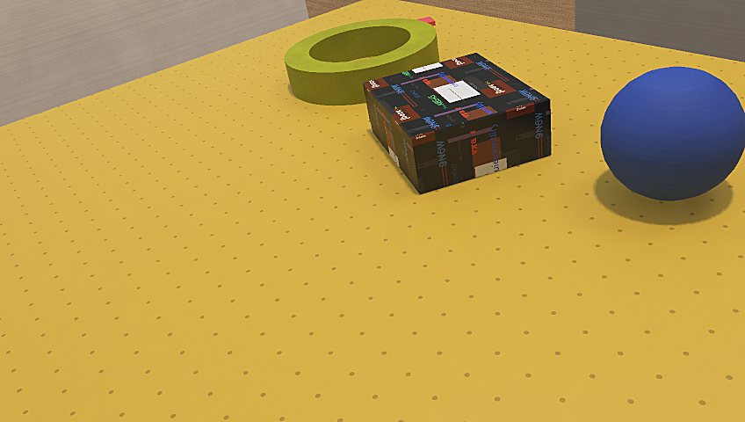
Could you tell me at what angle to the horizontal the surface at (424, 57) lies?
90°.
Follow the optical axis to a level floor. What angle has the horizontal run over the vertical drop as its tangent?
58°.
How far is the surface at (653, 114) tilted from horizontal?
50°.
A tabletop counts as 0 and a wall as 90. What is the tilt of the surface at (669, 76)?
9°.
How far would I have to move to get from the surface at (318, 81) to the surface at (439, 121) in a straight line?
5.8 inches.
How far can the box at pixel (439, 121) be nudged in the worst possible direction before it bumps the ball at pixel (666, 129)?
1.3 inches.
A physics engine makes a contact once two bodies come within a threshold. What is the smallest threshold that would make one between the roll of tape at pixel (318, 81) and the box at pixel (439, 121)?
1.8 inches.
